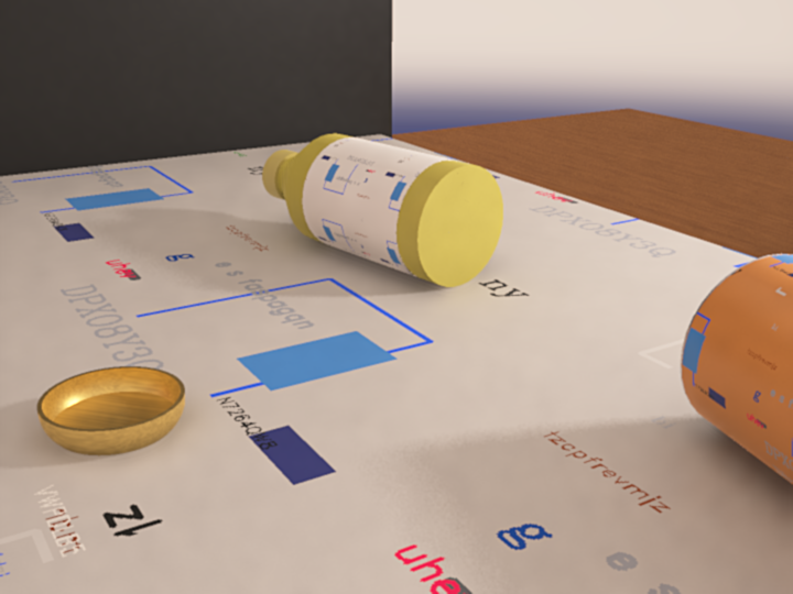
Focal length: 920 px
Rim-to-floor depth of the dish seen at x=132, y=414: 0.009 m
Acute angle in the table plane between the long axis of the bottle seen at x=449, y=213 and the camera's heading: 43°
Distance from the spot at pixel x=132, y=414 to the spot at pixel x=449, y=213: 0.189 m
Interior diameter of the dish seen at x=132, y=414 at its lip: 0.047 m
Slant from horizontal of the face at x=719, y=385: 88°
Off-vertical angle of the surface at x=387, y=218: 10°
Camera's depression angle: 21°
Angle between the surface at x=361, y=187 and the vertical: 31°
